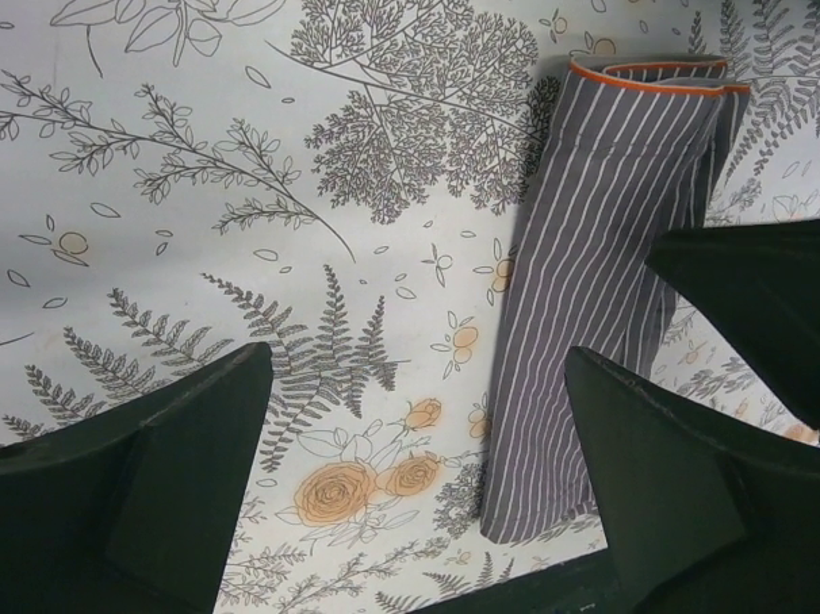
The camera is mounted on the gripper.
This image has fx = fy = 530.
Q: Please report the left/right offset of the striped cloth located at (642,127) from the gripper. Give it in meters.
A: Right by 0.079 m
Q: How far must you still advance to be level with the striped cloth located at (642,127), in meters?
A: 0.085 m
